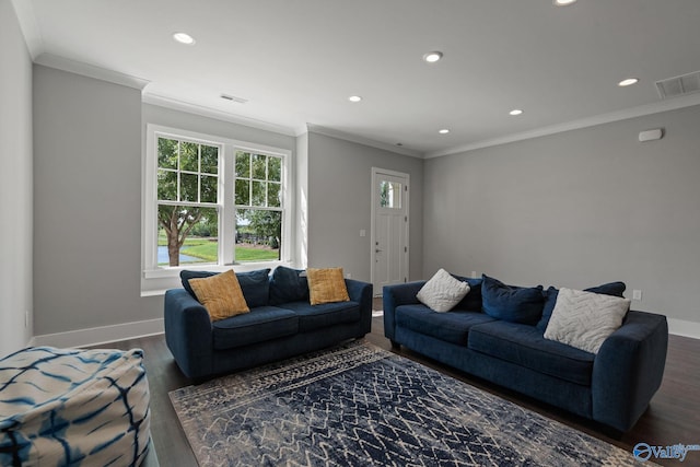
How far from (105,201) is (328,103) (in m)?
2.73

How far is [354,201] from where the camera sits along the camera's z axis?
5785 mm

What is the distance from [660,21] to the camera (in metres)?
2.55

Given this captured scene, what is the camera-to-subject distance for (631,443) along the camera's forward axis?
6.63 feet

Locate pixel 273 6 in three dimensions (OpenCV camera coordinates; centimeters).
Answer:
(-54, -163, 244)

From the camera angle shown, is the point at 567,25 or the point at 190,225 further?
the point at 190,225

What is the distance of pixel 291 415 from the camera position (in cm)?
229

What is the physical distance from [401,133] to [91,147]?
13.6 feet

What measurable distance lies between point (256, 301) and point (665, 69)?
15.1 feet

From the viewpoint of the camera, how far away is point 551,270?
5.16 metres

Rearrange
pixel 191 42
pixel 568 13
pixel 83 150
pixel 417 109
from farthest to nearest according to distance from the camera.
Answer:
pixel 417 109, pixel 83 150, pixel 191 42, pixel 568 13

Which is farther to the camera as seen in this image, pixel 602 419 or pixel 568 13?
pixel 568 13

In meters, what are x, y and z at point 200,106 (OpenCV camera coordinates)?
(-1.93, -1.64, 4.41)

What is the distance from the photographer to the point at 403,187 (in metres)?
6.63

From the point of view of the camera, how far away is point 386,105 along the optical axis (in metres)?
4.34

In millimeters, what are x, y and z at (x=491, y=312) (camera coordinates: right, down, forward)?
(1309, 728, 3150)

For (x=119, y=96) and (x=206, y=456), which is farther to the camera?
(x=119, y=96)

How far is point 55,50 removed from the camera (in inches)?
123

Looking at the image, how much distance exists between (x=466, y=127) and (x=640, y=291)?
10.4ft

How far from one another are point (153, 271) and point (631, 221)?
6.08 metres

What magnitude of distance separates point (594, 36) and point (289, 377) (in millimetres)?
3728

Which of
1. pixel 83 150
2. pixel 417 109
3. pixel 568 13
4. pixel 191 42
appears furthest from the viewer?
pixel 417 109

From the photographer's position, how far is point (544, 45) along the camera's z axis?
288cm
